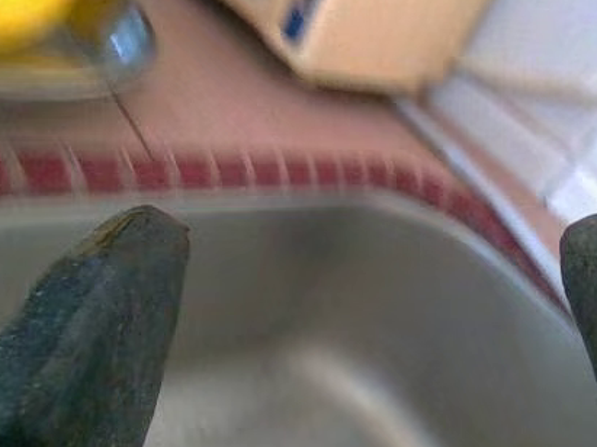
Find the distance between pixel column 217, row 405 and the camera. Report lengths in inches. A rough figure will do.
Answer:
about 13 inches
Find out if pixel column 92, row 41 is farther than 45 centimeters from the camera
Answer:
no
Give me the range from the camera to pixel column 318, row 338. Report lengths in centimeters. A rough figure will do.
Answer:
about 37 centimeters
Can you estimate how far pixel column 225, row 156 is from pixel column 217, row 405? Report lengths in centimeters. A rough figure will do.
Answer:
about 16 centimeters
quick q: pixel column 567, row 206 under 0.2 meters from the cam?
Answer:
no
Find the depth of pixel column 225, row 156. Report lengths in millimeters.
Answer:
about 266 millimeters
